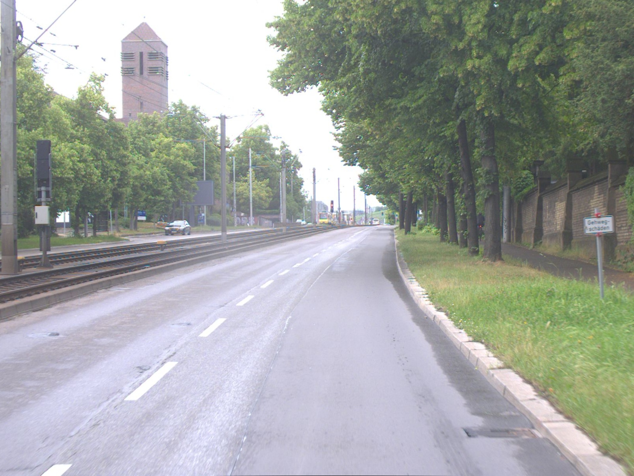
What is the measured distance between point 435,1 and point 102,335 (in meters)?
18.0

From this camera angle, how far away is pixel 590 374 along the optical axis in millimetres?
10384

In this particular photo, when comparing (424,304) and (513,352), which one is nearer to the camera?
(513,352)

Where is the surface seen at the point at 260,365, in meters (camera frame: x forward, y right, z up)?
(14.27, -0.59, -1.34)

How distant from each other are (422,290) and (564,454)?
60.4 ft

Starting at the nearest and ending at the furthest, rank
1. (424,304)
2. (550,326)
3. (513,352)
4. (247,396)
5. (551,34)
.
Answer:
(247,396) → (513,352) → (550,326) → (424,304) → (551,34)

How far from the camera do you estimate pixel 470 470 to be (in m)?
8.36

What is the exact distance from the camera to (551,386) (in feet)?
36.4

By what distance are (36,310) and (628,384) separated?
507 inches

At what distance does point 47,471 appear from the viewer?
828 centimetres

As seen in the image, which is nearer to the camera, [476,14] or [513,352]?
[513,352]

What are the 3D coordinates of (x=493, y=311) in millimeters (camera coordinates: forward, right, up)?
(17792, 2322, -952)

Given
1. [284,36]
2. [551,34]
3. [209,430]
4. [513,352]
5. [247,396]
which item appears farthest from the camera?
[284,36]

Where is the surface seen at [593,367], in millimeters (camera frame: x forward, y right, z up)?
(10533, 2146, -996)

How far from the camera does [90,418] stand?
10.4 meters

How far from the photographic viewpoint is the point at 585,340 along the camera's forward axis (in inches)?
536

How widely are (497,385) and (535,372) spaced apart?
665 mm

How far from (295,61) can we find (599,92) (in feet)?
45.8

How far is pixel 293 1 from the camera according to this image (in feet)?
138

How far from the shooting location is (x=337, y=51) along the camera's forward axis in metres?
36.2

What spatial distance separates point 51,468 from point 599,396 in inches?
153

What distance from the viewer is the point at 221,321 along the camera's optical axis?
1965 centimetres

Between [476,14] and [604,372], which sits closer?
[604,372]
